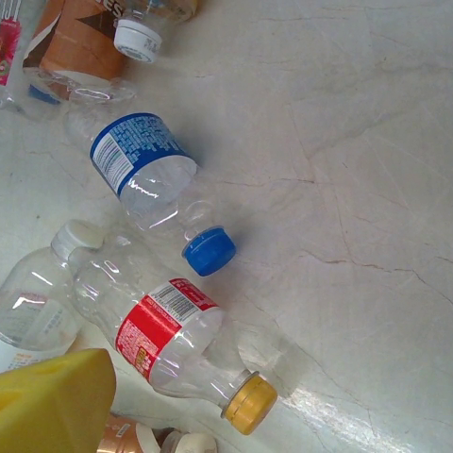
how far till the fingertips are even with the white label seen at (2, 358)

about 0.119 m

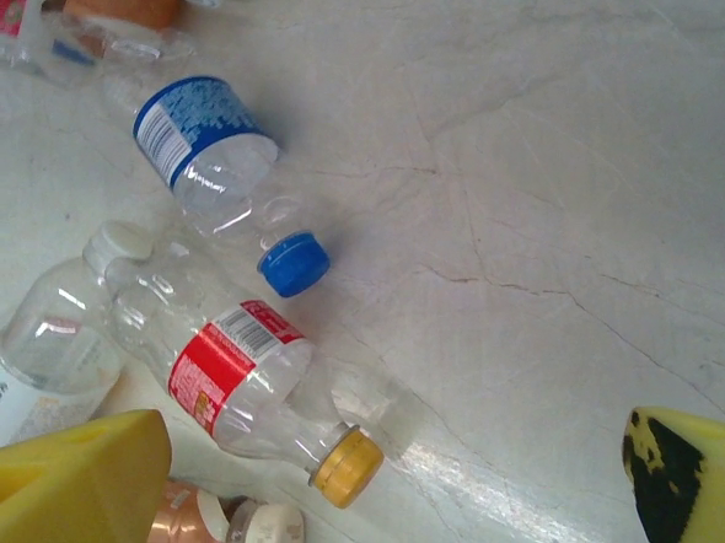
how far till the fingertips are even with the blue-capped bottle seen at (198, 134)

about 0.155 m

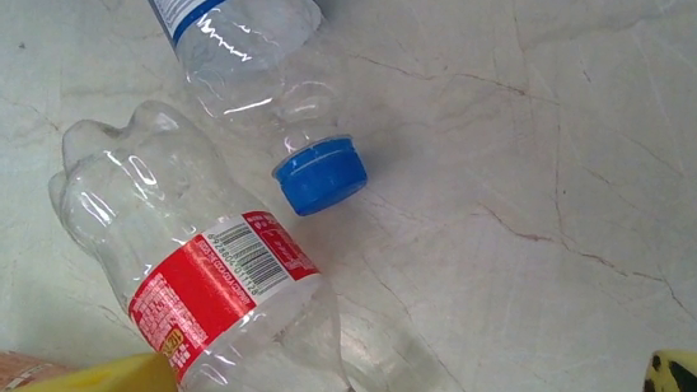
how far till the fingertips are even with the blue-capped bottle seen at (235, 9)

about 0.106 m

